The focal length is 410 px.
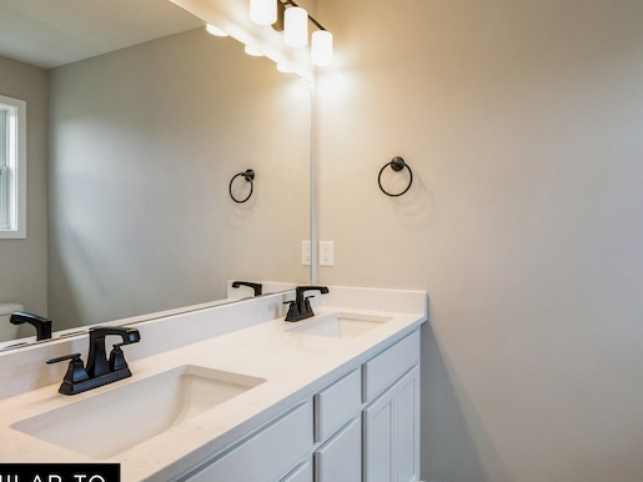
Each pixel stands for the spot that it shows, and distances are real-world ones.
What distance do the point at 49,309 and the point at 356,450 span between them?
98 centimetres

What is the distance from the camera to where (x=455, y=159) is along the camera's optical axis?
5.94ft

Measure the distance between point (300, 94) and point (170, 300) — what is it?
1.22 m

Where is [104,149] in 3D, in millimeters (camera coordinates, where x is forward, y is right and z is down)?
(1259, -637, -271)

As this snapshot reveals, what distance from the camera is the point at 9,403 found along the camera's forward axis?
97 centimetres

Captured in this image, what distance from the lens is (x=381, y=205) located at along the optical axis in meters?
1.98

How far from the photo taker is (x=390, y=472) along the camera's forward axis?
155 centimetres

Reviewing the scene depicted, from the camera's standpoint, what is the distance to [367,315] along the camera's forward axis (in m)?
1.92

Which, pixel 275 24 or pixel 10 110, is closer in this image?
pixel 10 110

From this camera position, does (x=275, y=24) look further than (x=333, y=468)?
Yes

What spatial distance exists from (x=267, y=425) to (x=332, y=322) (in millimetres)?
1038

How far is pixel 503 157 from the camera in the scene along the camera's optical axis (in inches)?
67.4

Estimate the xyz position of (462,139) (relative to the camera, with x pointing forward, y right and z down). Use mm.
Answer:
(1795, 628, -451)

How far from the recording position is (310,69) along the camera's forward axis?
6.98 feet

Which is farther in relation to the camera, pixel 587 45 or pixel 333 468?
pixel 587 45

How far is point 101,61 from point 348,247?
1.27 metres

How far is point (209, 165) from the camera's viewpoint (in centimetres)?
165

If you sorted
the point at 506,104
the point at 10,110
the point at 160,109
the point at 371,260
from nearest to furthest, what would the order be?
the point at 10,110, the point at 160,109, the point at 506,104, the point at 371,260

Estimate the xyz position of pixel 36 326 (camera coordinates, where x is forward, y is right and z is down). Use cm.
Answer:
(109, -71, 22)

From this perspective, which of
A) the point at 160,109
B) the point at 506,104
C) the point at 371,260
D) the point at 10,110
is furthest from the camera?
the point at 371,260

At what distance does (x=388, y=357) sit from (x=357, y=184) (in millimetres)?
880

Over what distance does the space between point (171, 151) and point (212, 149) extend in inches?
8.9

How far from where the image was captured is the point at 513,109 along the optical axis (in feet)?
5.56
